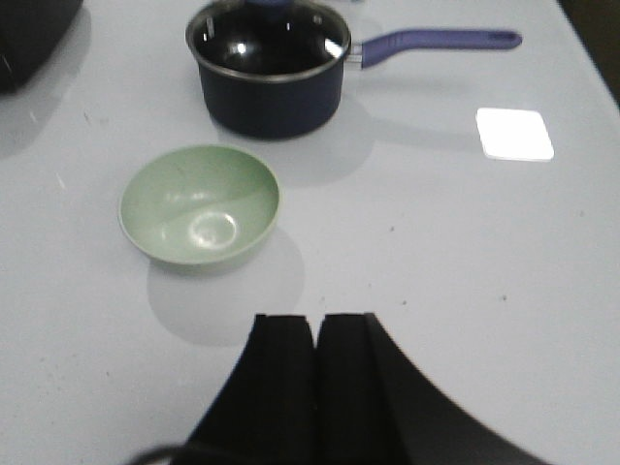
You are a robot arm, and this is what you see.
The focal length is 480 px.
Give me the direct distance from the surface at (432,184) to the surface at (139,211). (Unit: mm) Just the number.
294
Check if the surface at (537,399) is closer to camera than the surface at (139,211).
yes
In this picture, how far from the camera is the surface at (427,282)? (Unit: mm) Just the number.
431
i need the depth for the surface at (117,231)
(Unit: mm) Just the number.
452
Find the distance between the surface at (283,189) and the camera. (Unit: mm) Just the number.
492
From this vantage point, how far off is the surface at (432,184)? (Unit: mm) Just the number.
503
